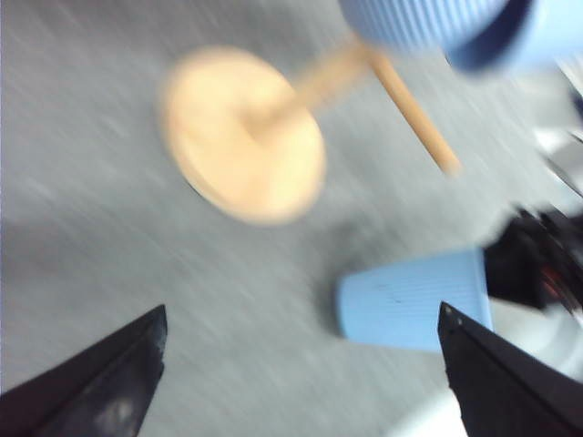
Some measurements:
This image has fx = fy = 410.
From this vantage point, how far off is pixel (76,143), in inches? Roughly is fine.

It's roughly 11 inches from the lens.

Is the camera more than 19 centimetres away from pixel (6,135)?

yes

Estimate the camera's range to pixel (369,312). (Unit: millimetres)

That's 315 millimetres.

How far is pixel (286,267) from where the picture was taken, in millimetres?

The depth is 347 millimetres.

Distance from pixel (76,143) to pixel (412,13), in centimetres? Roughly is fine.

roughly 22 centimetres

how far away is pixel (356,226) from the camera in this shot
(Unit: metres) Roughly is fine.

Somewhere near 0.42 metres.

